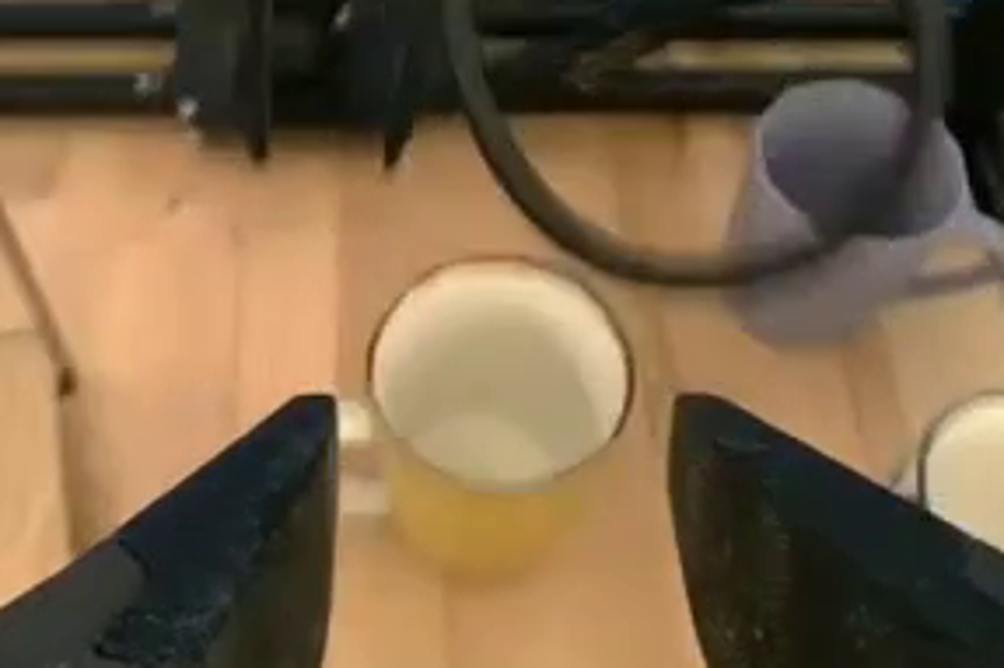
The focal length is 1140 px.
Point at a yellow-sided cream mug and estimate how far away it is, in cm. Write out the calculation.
Position in the image: (488, 410)
Edge pixels: (410, 543), (555, 275)
Apparent span = √((555 − 410)² + (543 − 275)²) = 305 px
True span ≈ 11.8 cm
Depth = focal length × true span / apparent span = 1140 × 11.8 / 305 = 44.1 cm
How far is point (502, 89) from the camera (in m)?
0.603
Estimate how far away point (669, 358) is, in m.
0.531
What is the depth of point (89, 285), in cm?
54.5
